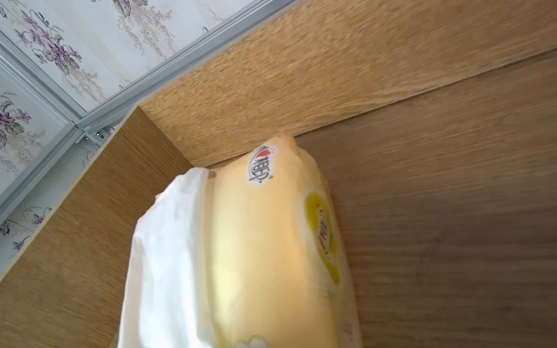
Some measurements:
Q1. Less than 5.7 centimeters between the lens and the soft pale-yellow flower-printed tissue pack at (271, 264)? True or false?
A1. false

